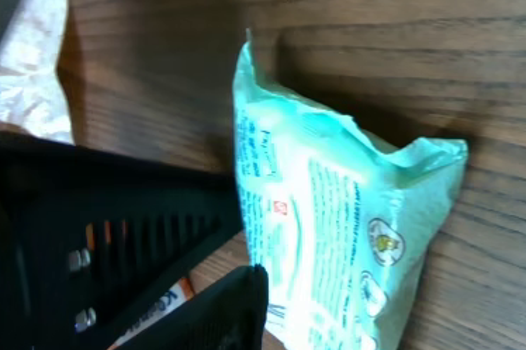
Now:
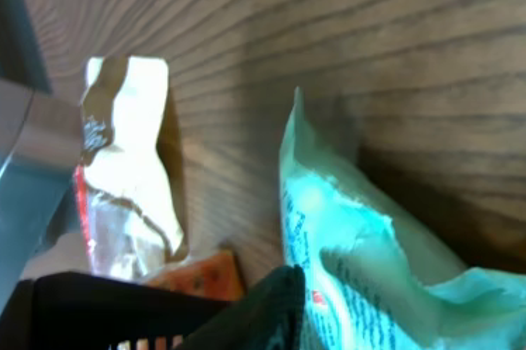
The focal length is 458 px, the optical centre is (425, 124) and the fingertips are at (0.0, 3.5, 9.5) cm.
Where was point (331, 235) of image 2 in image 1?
[296, 141]
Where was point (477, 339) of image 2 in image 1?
[425, 189]
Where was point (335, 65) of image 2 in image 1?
out of view
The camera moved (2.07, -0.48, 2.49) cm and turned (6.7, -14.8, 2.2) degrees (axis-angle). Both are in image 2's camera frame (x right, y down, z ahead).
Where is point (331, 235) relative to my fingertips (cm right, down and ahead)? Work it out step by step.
In image 1: (296, 141)
Lens distortion: small
Corrected for the turn = (296, 141) rotated by (-6.7, 14.8, -2.2) degrees = (419, 196)
Shift in x = 419 - 331 = 88 px
Pixels from centre = 419 - 425 = -6 px
Depth = (focal length × move right - pixels from centre × move ahead) / shift = (458 × 2.07 - (-6) × 2.49) / 88 = (948.06 - (-14.94)) / 88 = 963 / 88 = 10.9 cm
Right of the camera = (x - centre x) × depth / focal length = (331 - 425) × 10.9 / 458 = -2.2 cm
Down from the camera = (y - centre y) × depth / focal length = (235 - 124) × 10.9 / 458 = 2.6 cm
From the fingertips = (right, down, depth) - fingertips = (-2.2, 2.6, 10.9) - (0.0, 3.5, 9.5) = (-2.2, -0.9, 1.4) cm
Between the fingers? no
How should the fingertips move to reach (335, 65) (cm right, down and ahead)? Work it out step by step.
In image 1: out of view, so can't triangulate
Depth ≈ 13.0 cm
Right of the camera = (x - centre x) × depth / focal length = (335 - 425) × 13.0 / 458 = -2.6 cm
Down from the camera = (y - centre y) × depth / focal length = (65 - 124) × 13.0 / 458 = -1.7 cm
From the fingertips = (right, down, depth) - fingertips = (-2.6, -1.7, 13.0) - (0.0, 3.5, 9.5) = (-2.6, -5.2, 3.5) cm
Between the fingers? no
